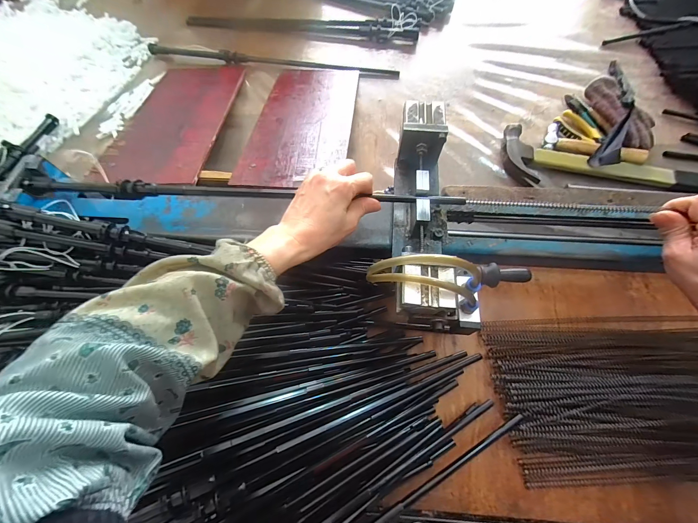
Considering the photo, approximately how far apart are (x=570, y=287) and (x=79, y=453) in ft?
1.91

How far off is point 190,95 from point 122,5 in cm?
46.8

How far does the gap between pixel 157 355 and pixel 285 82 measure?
0.60m

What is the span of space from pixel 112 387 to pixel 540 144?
26.92 inches

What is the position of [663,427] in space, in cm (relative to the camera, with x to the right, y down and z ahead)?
(36.0, 19.1, 34.1)

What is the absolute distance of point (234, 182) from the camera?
1.414ft

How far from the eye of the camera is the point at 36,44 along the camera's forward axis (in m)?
0.66

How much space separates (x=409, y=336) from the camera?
0.42 metres

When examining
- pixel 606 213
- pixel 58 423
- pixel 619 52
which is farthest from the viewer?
pixel 619 52

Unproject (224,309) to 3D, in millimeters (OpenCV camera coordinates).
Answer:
(-96, 37, 228)

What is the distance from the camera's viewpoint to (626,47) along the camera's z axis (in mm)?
637

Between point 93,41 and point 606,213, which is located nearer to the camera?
point 606,213

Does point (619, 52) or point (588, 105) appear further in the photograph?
point (619, 52)

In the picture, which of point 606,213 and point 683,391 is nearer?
point 683,391

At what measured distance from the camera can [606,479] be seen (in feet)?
1.24

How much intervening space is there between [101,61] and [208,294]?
786mm

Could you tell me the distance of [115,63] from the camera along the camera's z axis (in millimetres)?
666

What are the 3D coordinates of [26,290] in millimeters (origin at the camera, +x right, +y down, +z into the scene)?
(-407, 37, 373)

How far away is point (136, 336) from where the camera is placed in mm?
189

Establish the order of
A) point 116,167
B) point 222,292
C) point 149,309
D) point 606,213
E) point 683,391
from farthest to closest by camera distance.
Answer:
point 116,167
point 606,213
point 683,391
point 222,292
point 149,309

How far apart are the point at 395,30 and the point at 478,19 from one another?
221 mm

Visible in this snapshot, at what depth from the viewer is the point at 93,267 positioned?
0.38 meters

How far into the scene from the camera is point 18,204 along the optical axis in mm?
357
